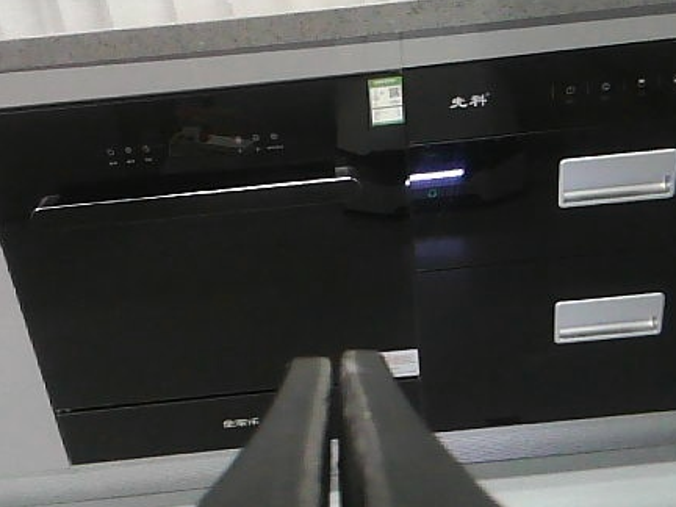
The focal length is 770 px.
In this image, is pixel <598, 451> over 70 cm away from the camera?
yes
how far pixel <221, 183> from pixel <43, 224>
I get 25.2 cm.
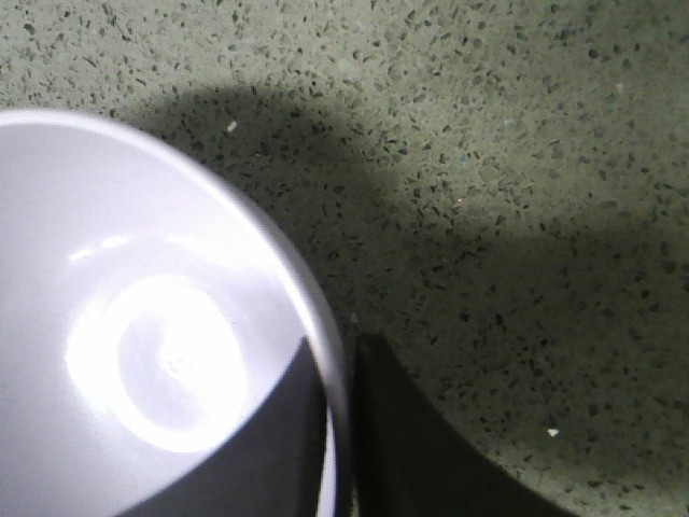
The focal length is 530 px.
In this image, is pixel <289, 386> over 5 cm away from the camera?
yes
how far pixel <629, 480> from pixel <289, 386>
I get 9.8 cm.
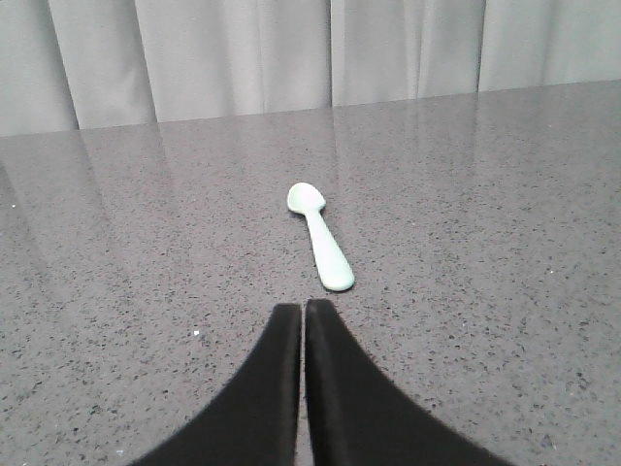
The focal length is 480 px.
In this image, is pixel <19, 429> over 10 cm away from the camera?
yes
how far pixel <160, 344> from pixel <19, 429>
I get 7.7 cm.
